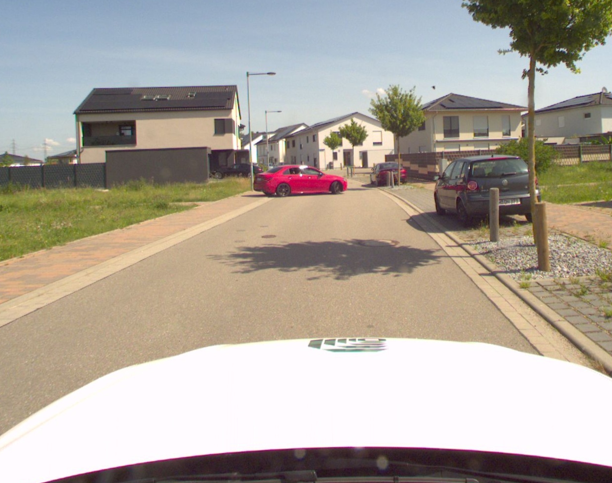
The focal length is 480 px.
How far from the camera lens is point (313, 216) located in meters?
13.2

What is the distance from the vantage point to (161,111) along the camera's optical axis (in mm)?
42411

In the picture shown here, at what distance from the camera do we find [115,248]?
8.78m

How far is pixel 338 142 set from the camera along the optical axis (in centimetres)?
6267

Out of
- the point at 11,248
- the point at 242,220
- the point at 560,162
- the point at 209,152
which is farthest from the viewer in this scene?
the point at 209,152

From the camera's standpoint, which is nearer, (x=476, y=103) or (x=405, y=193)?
(x=405, y=193)

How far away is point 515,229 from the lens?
28.4 ft

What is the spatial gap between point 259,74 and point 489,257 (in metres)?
21.4

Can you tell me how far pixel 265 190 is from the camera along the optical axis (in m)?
21.0

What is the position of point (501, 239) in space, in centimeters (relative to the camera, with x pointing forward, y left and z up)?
(796, -331, 4)

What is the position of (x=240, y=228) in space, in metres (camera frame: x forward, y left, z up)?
(11.13, 1.47, 0.34)

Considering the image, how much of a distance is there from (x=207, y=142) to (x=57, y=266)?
122ft

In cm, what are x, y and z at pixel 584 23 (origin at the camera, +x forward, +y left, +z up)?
(557, -361, 276)

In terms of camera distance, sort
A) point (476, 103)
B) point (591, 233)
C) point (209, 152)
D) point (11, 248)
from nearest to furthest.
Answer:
1. point (591, 233)
2. point (11, 248)
3. point (209, 152)
4. point (476, 103)

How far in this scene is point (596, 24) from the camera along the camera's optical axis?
5.52m

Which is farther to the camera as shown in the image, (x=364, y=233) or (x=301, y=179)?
(x=301, y=179)

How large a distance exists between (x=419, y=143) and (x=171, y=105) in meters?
24.3

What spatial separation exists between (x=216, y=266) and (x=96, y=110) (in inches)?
1610

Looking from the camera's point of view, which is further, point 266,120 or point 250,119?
point 266,120

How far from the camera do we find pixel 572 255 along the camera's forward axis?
6.28m

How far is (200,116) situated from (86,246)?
3590cm

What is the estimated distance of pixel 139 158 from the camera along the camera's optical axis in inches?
1598

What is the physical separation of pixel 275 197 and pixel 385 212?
26.9 ft
